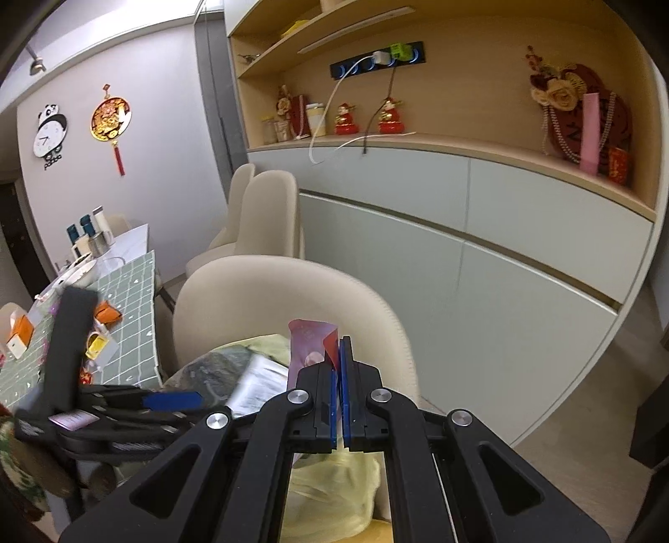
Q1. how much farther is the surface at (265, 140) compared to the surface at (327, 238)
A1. 0.27 metres.

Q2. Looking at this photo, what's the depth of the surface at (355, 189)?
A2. 0.76 metres.

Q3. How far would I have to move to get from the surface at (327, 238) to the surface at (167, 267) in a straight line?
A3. 1.79 metres.

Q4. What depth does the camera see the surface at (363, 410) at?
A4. 0.08 metres.

